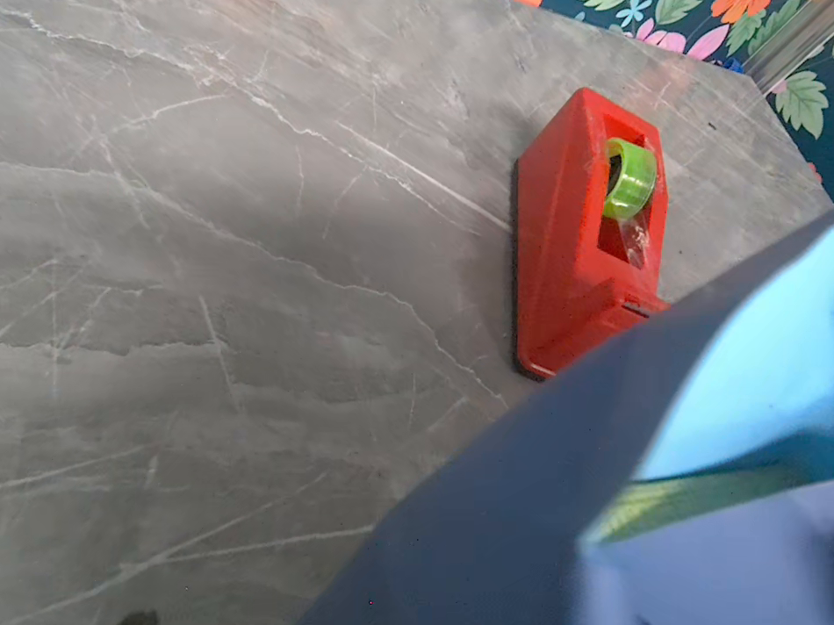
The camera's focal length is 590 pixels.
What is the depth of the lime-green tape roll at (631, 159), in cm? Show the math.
Real size ≈ 3.6 cm
Edge pixels: (628, 218), (632, 144)
Size in the image = √((632 - 628)² + (218 - 144)²) = 74 px
Depth = focal length · real size / size in the image = 590 · 3.6 / 74 = 28.7 cm
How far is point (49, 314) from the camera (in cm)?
22.1
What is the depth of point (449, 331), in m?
0.300
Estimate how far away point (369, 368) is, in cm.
26.9
